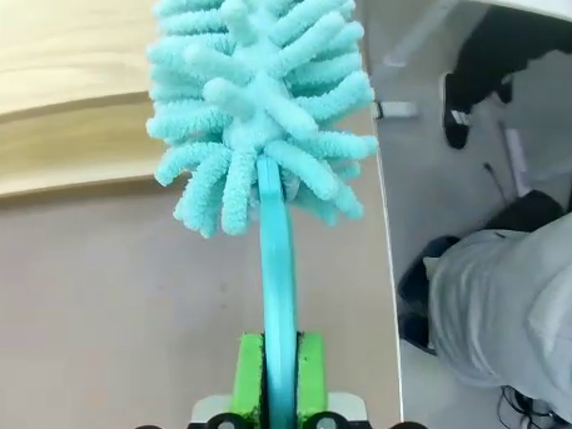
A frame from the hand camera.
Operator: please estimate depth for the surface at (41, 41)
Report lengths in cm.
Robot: 21.5 centimetres.
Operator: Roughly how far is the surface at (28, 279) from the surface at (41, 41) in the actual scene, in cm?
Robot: 39.7 centimetres.
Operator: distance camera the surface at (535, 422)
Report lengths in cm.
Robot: 134.0 centimetres.
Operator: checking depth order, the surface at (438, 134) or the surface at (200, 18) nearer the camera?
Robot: The surface at (200, 18).
